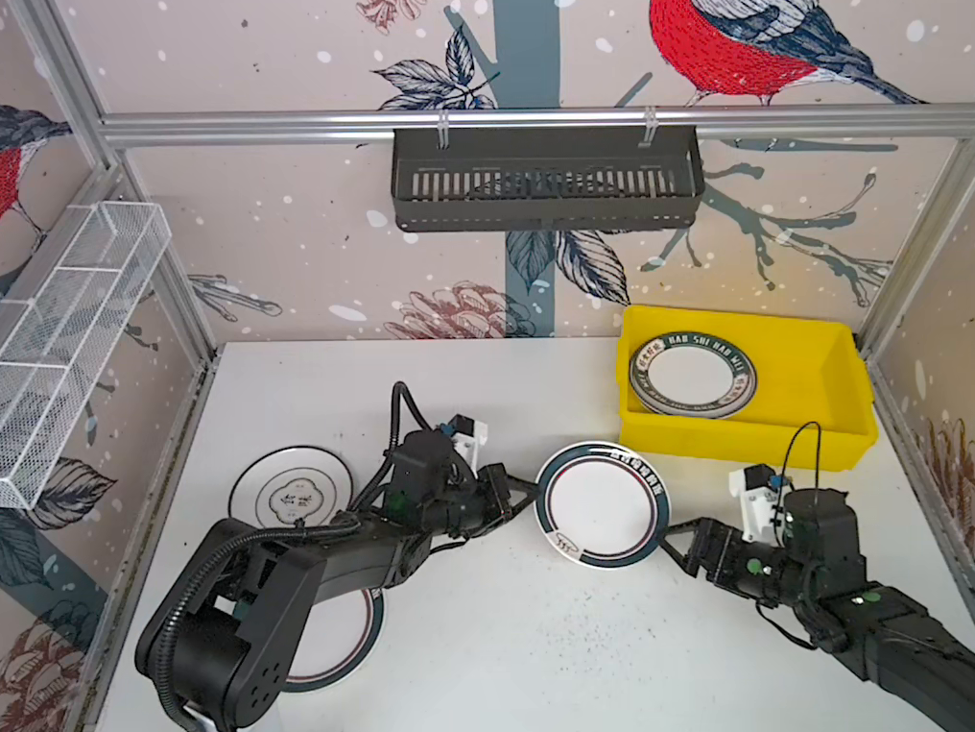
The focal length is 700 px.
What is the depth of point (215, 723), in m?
0.492
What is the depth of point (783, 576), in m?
0.718
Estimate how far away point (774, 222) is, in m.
1.124
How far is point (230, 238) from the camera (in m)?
1.128
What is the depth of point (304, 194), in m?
1.063
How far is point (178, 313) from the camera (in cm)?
120.5
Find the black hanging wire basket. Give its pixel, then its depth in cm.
(468, 182), 110.4 cm
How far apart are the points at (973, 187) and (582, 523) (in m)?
0.758
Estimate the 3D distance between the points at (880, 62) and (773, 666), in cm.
80.4
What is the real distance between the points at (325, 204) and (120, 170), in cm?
28.7
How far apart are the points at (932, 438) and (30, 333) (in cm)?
126.4
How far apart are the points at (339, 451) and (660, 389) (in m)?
0.519
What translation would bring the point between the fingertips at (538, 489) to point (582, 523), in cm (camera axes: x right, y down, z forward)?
5.8, 4.4, 0.0
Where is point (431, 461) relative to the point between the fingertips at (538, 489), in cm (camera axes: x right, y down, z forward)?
-12.5, -5.0, -16.4
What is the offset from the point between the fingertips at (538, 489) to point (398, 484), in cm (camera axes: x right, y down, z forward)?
-16.1, -2.5, -15.8
